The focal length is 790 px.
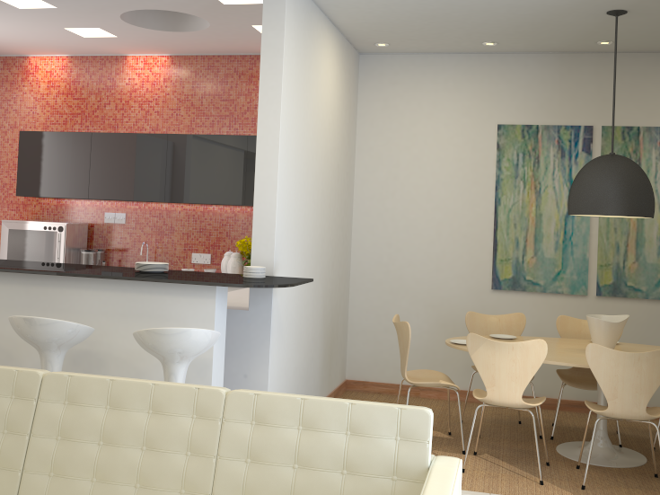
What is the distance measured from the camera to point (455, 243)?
7.34 metres

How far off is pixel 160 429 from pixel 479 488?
2.56 m

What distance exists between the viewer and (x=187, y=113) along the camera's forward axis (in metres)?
7.90

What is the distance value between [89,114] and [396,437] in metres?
6.26

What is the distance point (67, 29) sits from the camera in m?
7.03

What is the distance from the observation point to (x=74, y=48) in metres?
7.88

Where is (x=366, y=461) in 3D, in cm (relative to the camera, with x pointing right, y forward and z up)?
(13, 289, -76)

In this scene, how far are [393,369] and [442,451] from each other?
71.3 inches

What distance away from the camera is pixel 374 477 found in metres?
2.87

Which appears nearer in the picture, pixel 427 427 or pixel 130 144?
pixel 427 427

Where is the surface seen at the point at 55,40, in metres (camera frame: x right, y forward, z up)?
(-2.65, 7.52, 1.99)

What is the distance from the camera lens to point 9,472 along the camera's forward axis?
124 inches

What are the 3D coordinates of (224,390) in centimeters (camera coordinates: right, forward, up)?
(-40, 308, -54)

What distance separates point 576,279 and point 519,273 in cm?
50

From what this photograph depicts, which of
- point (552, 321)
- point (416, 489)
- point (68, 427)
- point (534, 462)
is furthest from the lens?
point (552, 321)

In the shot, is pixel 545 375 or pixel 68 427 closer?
pixel 68 427

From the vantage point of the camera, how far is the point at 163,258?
26.2 ft

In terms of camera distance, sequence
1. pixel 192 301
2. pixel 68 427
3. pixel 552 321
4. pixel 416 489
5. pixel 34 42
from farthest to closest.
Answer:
pixel 34 42 > pixel 552 321 > pixel 192 301 > pixel 68 427 > pixel 416 489

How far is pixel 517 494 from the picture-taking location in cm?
488

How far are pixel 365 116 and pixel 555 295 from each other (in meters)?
2.39

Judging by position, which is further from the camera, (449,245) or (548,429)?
(449,245)

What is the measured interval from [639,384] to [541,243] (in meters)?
2.37

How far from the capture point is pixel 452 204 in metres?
7.33
